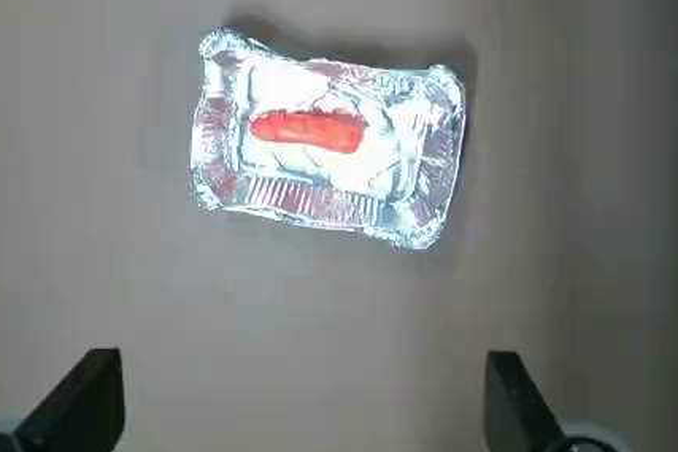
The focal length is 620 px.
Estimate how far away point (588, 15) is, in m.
0.51
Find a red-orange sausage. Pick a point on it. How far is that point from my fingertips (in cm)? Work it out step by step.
Where the fingertips would meet: at (308, 360), depth ≈ 15.6 cm
Red-orange sausage: at (308, 130), depth ≈ 52.7 cm
Forward = object depth - fingertip depth = 52.7 - 15.6 = 37.1 cm
Right of the fingertips ≈ -1.9 cm
Down from the fingertips ≈ -7.6 cm
Total distance = sqrt(forward^2 + right^2 + down^2) = sqrt(37.1^2 + (-1.9)^2 + (-7.6)^2) = 37.9 cm
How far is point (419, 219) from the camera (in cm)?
52.6
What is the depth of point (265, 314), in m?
0.60
